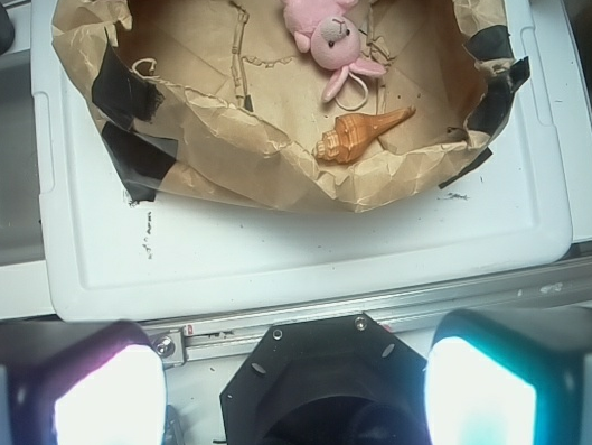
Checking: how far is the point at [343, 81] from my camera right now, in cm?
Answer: 27.7 cm
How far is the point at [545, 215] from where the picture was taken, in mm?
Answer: 289 mm
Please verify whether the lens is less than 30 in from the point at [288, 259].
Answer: Yes
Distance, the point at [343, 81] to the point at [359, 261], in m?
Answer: 0.138 m
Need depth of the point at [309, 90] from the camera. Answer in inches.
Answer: 11.5 in
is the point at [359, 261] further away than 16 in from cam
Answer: No
